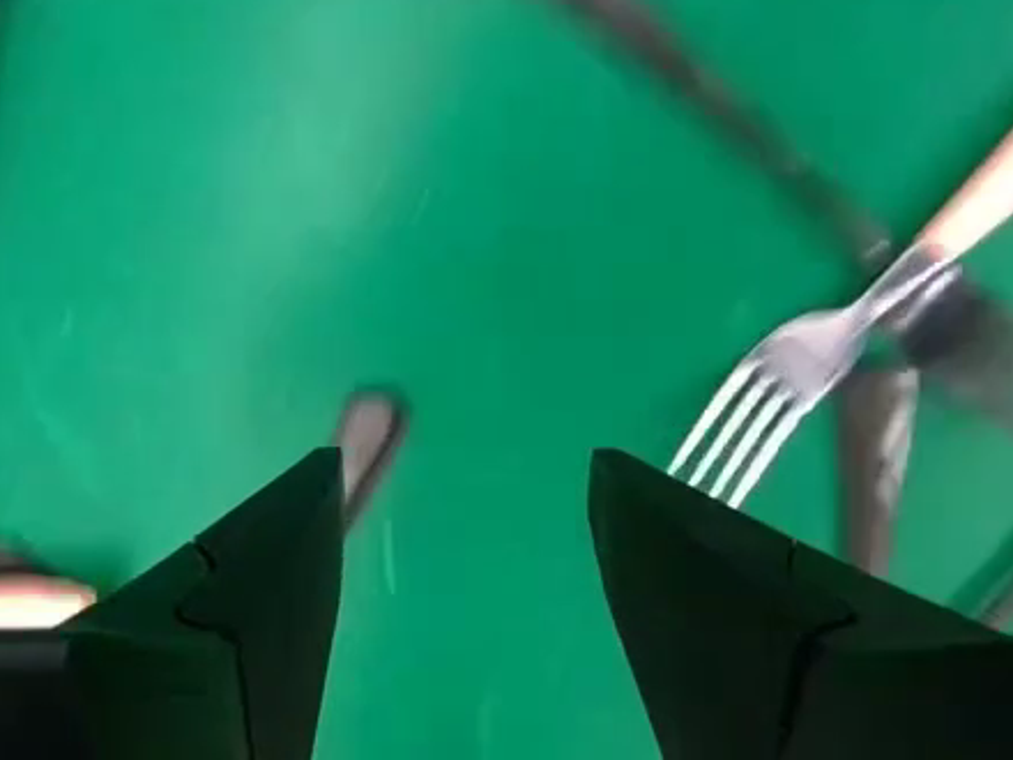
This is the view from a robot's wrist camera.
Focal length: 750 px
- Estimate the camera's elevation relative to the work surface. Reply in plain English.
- It's 209 millimetres up.
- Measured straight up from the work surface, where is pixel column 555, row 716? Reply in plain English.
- Its height is 0 millimetres.
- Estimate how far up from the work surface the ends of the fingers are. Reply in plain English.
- The tips are 105 millimetres up.
